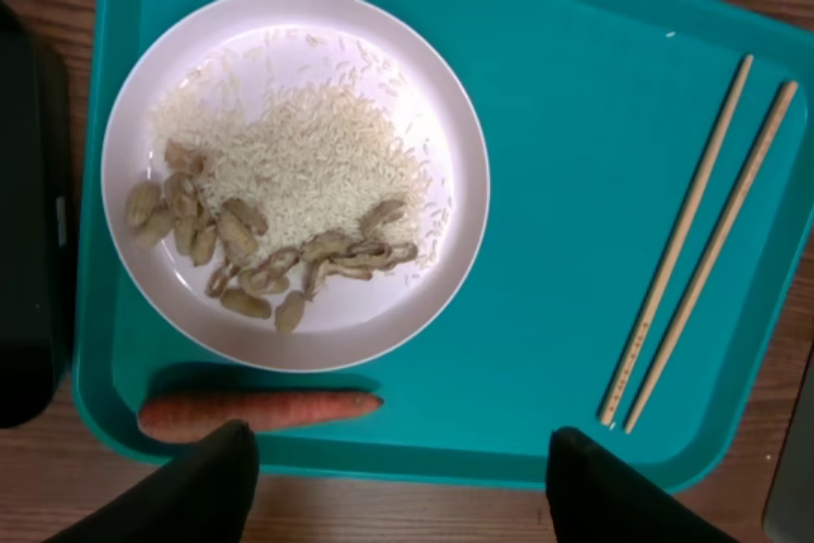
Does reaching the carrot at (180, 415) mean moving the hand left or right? Left
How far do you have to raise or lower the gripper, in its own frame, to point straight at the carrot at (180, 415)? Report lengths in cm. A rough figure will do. Down 11 cm
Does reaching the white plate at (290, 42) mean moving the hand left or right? Left
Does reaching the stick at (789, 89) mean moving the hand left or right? Right
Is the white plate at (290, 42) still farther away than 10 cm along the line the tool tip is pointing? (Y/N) Y
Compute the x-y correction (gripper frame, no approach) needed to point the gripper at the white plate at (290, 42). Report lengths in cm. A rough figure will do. Left 5 cm and up 7 cm
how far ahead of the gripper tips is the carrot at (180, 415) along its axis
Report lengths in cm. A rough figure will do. 12 cm
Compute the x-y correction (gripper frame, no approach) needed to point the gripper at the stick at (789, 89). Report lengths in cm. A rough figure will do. Right 23 cm and up 4 cm
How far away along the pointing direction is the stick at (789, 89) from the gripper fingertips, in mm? 240 mm
